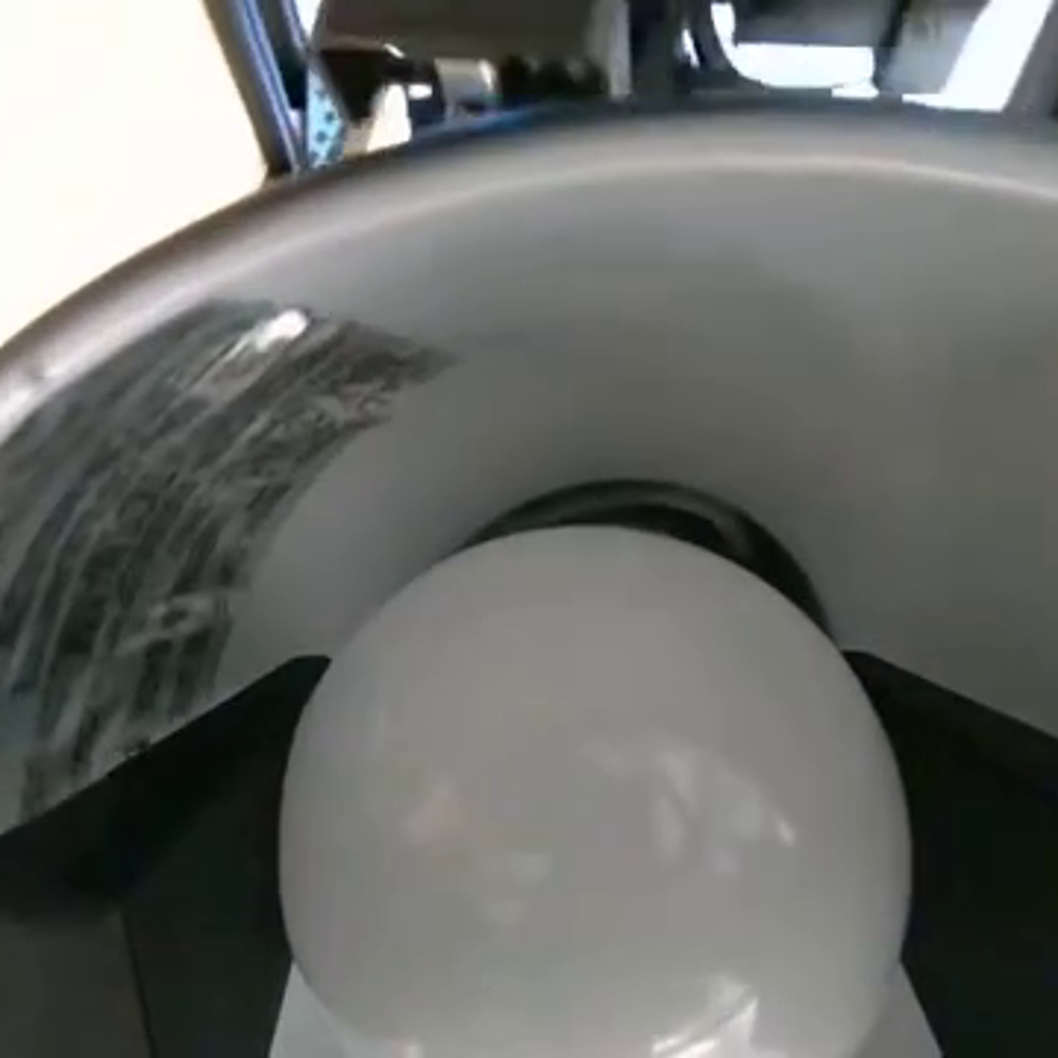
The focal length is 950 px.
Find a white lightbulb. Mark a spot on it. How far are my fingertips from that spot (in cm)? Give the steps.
Where the fingertips would meet: pixel (588, 693), depth ≈ 10.9 cm
White lightbulb: pixel (601, 836), depth ≈ 7.2 cm
Ahead = object depth − fingertip depth = 7.2 − 10.9 = -3.7 cm
Right of the fingertips ≈ -0.3 cm
Down from the fingertips ≈ 0.5 cm
Distance = √(ahead² + right² + down²) = √((-3.7)² + (-0.3)² + 0.5²) = 3.7 cm
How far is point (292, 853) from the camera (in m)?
0.08
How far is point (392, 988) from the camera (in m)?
0.07
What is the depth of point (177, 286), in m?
0.07
